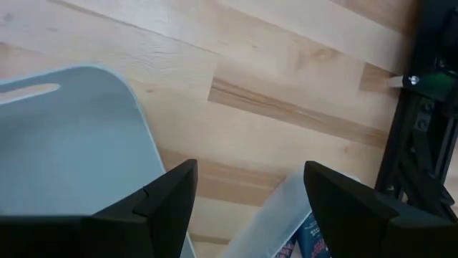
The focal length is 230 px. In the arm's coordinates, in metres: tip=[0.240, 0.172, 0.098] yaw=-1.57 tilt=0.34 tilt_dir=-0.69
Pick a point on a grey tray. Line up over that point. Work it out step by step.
Grey tray: pixel (71, 143)
Spot straight below the gripper: (213, 138)
Offset right in the picture ≈ -0.120 m
Offset up in the picture ≈ -0.002 m
Picture right, in the arm's axes = (cos(yaw), sin(yaw)) = (cos(-1.57), sin(-1.57)) = (0.001, -1.000)
Picture up, in the arm's axes = (-sin(yaw), cos(yaw)) = (1.000, 0.001)
Move = offset right × picture right + offset up × picture up = -0.120 × (0.001, -1.000) + (-0.002) × (1.000, 0.001) = (-0.002, 0.120) m
New position = tip + move = (0.240, 0.172) + (-0.002, 0.120) = (0.238, 0.292) m
Length of the move = √((-0.002)² + 0.120²) = 0.120 m
Lined up before the move (within 0.02 m)? 0.120 ≥ 0.02, so no
